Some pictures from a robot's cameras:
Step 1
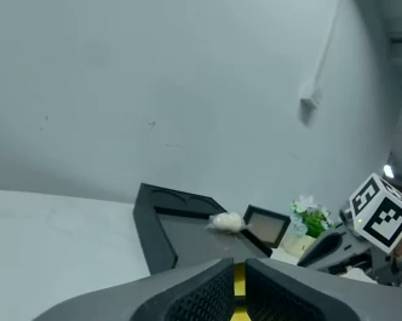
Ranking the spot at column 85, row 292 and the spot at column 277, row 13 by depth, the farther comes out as the spot at column 277, row 13.
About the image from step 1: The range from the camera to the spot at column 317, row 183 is 86.4 cm.
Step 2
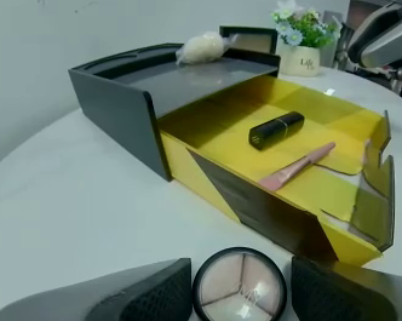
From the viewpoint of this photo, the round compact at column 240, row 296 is 7.6 cm away.
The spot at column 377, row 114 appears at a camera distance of 15.2 cm.
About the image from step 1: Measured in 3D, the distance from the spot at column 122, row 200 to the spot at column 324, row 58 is 97.3 cm.
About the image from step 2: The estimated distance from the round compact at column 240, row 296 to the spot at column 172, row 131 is 18.0 cm.
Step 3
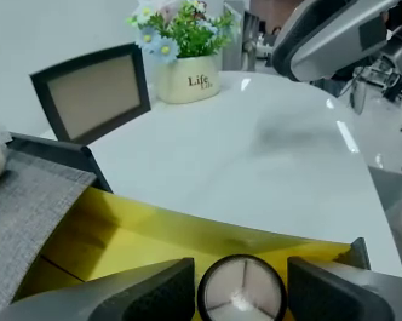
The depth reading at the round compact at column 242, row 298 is 7.6 cm.
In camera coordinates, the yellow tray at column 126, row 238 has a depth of 13.3 cm.
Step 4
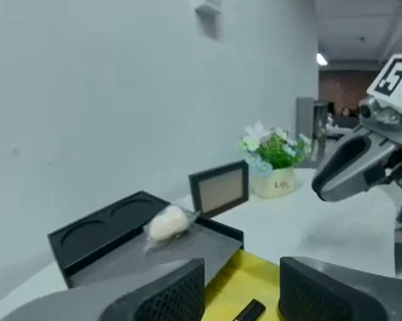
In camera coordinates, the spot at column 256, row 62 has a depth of 77.7 cm.
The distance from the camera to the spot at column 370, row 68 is 349.9 cm.
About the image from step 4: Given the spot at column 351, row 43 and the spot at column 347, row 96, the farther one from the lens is the spot at column 347, row 96.
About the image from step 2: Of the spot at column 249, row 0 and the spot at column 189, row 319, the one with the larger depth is the spot at column 249, row 0.
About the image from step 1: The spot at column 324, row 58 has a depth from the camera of 66.4 cm.
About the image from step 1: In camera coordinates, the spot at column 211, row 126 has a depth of 54.0 cm.
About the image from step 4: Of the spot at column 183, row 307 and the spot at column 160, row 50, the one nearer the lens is the spot at column 183, row 307.
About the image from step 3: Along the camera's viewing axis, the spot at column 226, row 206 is 15.8 cm out.
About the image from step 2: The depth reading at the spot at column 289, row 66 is 40.8 cm.
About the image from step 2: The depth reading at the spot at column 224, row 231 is 12.3 cm.
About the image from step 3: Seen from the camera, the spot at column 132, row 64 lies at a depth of 25.7 cm.
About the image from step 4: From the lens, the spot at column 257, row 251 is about 29.0 cm away.
